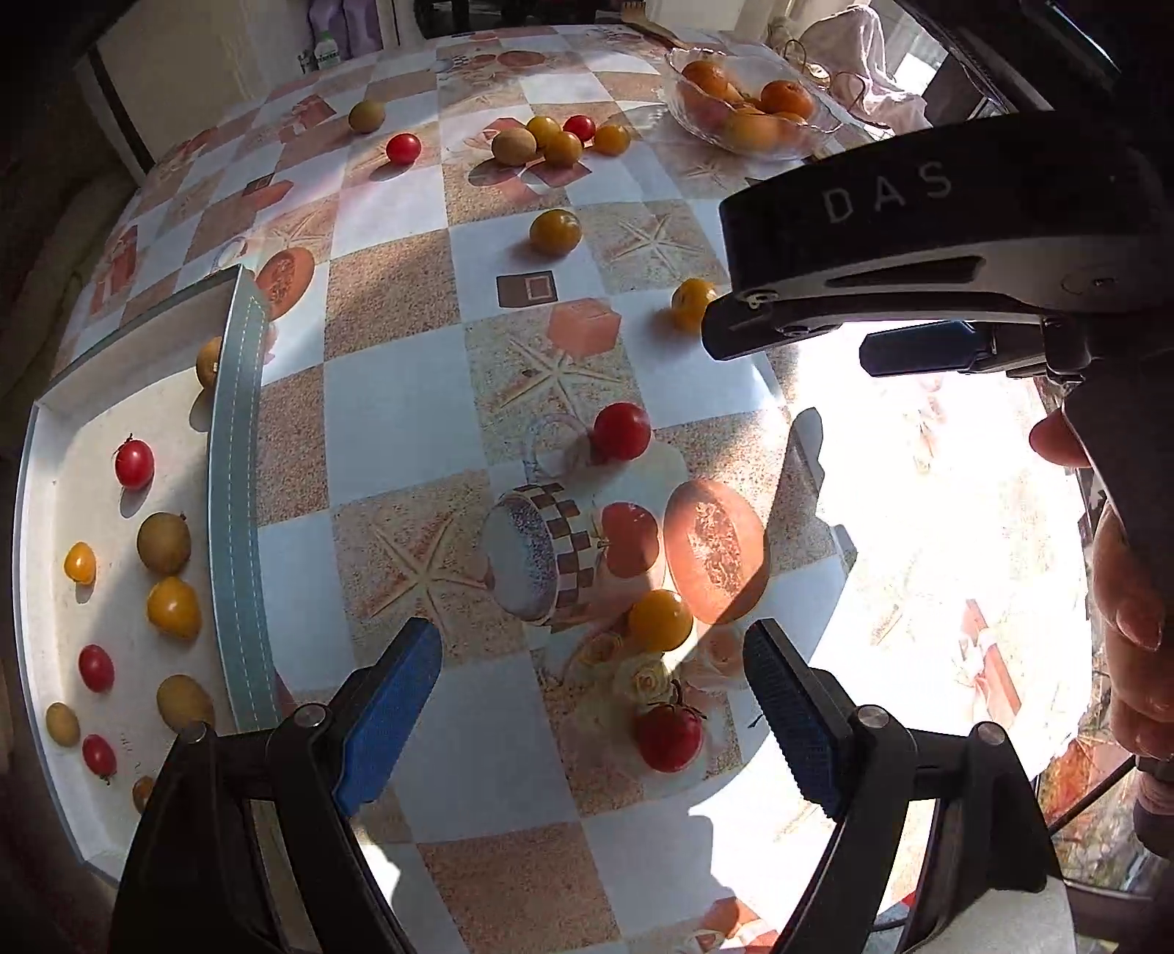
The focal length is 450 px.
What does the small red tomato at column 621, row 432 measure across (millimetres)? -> 20mm
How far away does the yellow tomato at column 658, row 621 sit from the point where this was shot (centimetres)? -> 13.9cm
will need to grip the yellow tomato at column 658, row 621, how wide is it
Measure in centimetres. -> 2.0cm
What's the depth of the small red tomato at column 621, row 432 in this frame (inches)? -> 6.0in
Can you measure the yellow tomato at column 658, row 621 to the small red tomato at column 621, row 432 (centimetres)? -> 6.4cm
